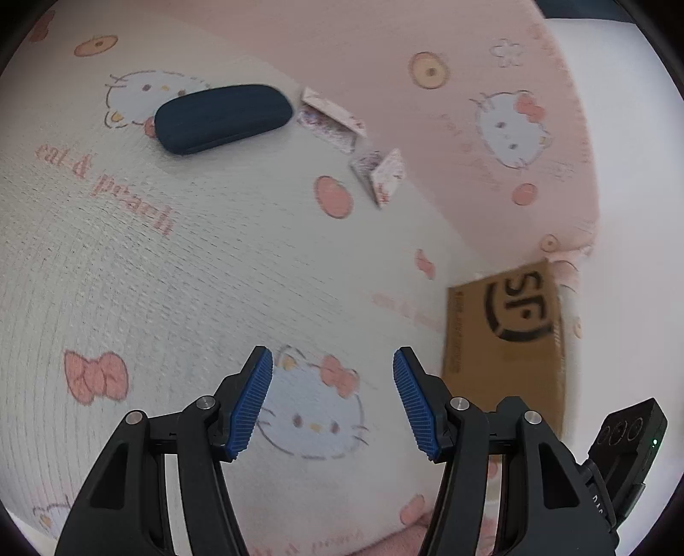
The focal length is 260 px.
What distance separates the spot at pixel (x=522, y=177) from the camera? No need to be exact.
42 cm
The spot at pixel (x=419, y=421) — depth? No need to be exact.
8 cm
What's the depth of the spot at pixel (x=281, y=221) in this frame? No need to be exact.
25 cm
